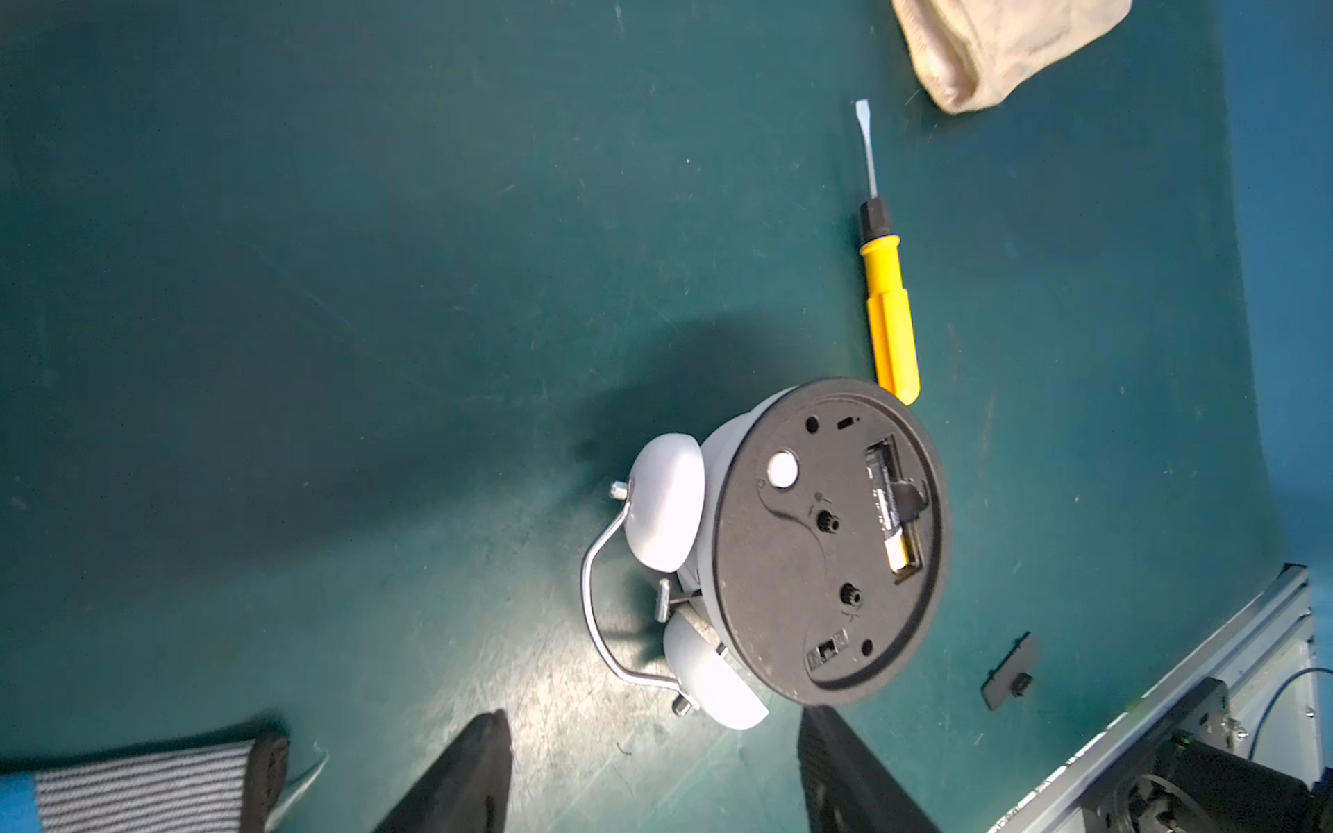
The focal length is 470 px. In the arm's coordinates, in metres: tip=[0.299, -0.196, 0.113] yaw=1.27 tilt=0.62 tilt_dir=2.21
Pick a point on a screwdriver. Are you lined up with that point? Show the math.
Screwdriver: pixel (891, 309)
Where the gripper would land if it went straight down: (562, 585)
Error right in the image: about 0.162 m
Error up in the image: about 0.117 m
Image right, in the arm's axes = (cos(yaw), sin(yaw)) = (cos(1.27), sin(1.27)) = (0.296, 0.955)
Image up, in the arm's axes = (-sin(yaw), cos(yaw)) = (-0.955, 0.296)
Move = error right * image right + error up * image up = 0.162 * (0.296, 0.955) + 0.117 * (-0.955, 0.296) = (-0.064, 0.189) m
New position = tip + move = (0.299, -0.196) + (-0.064, 0.189) = (0.235, -0.007) m
Distance to move = sqrt((-0.064)^2 + 0.189^2) = 0.200 m
Lined up (within 0.02 m)? 0.200 >= 0.02, so no
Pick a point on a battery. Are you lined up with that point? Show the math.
Battery: pixel (894, 519)
Where the gripper would land if it went straight down: (562, 585)
Error right in the image: about 0.120 m
Error up in the image: about 0.026 m
Image right, in the arm's axes = (cos(yaw), sin(yaw)) = (cos(1.27), sin(1.27)) = (0.296, 0.955)
Image up, in the arm's axes = (-sin(yaw), cos(yaw)) = (-0.955, 0.296)
Move = error right * image right + error up * image up = 0.120 * (0.296, 0.955) + 0.026 * (-0.955, 0.296) = (0.011, 0.122) m
New position = tip + move = (0.299, -0.196) + (0.011, 0.122) = (0.310, -0.074) m
Distance to move = sqrt(0.011^2 + 0.122^2) = 0.122 m
Lined up (within 0.02 m)? 0.122 >= 0.02, so no
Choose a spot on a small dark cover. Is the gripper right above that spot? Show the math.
Small dark cover: pixel (1011, 674)
Where the gripper would land if it went straight down: (562, 585)
Error right in the image: about 0.284 m
Error up in the image: about -0.081 m
Image right, in the arm's axes = (cos(yaw), sin(yaw)) = (cos(1.27), sin(1.27)) = (0.296, 0.955)
Image up, in the arm's axes = (-sin(yaw), cos(yaw)) = (-0.955, 0.296)
Move = error right * image right + error up * image up = 0.284 * (0.296, 0.955) + (-0.081) * (-0.955, 0.296) = (0.161, 0.247) m
New position = tip + move = (0.299, -0.196) + (0.161, 0.247) = (0.460, 0.051) m
Distance to move = sqrt(0.161^2 + 0.247^2) = 0.295 m
Lined up (within 0.02 m)? 0.295 >= 0.02, so no
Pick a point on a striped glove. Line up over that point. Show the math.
Striped glove: pixel (144, 786)
Where the gripper would land if it went straight down: (562, 585)
Error right in the image: about -0.124 m
Error up in the image: about -0.042 m
Image right, in the arm's axes = (cos(yaw), sin(yaw)) = (cos(1.27), sin(1.27)) = (0.296, 0.955)
Image up, in the arm's axes = (-sin(yaw), cos(yaw)) = (-0.955, 0.296)
Move = error right * image right + error up * image up = -0.124 * (0.296, 0.955) + (-0.042) * (-0.955, 0.296) = (0.003, -0.131) m
New position = tip + move = (0.299, -0.196) + (0.003, -0.131) = (0.302, -0.327) m
Distance to move = sqrt(0.003^2 + (-0.131)^2) = 0.131 m
Lined up before moving (within 0.02 m)? 0.131 >= 0.02, so no
